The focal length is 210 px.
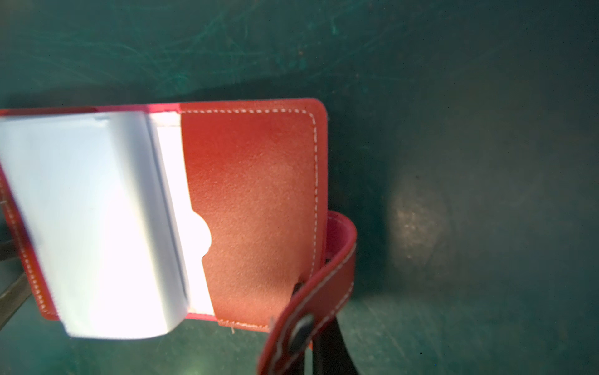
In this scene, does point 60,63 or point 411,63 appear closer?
point 411,63

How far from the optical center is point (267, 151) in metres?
0.082

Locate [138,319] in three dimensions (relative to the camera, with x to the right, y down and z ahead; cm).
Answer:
(-7.5, 6.1, 9.8)

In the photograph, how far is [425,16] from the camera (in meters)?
0.067

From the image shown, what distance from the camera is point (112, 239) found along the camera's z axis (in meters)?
0.089

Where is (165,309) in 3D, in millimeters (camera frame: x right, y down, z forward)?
(-63, 57, 99)

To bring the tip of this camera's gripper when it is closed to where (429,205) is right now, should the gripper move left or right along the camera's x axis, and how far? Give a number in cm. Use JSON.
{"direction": "right", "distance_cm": 4.6}

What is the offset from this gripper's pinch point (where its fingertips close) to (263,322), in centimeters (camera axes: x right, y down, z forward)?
(-2.2, 1.4, 0.8)

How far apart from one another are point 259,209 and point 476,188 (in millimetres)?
83

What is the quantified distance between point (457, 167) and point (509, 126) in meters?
0.019

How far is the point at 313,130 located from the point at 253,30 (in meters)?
0.040

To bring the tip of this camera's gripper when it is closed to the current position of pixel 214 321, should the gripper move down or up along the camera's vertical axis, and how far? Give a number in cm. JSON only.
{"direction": "down", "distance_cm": 2.3}

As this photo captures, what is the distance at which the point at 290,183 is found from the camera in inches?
3.30

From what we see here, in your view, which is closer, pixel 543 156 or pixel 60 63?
pixel 543 156

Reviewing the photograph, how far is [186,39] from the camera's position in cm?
8.0

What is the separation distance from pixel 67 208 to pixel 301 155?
101 mm

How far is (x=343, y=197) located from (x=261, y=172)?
0.035 metres

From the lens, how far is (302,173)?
0.270ft

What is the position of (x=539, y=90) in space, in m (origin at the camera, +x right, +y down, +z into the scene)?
(0.077, -0.026, 0.067)

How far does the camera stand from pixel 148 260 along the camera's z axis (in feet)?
0.302

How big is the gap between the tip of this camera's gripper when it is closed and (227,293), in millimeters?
41

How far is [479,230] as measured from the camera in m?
0.081

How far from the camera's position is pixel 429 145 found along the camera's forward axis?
0.249 feet

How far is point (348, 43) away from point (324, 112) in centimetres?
2.3
